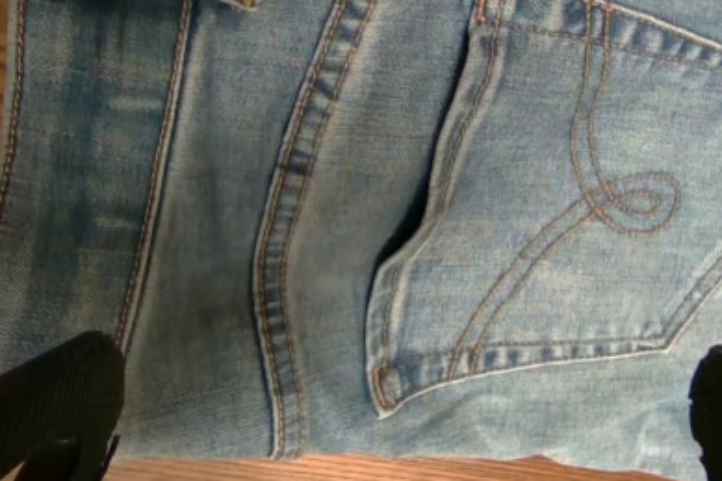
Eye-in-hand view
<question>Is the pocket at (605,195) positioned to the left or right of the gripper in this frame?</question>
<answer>Looks like right.</answer>
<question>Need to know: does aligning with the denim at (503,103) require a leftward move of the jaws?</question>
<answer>No.</answer>
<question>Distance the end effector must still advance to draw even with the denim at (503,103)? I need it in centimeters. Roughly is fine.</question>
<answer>Estimated 9 centimeters.</answer>
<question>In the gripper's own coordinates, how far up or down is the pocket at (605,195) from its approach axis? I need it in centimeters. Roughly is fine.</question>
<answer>It's 3 centimeters down in the gripper's frame.</answer>
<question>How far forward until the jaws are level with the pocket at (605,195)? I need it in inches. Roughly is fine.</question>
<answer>Roughly 4 inches.</answer>
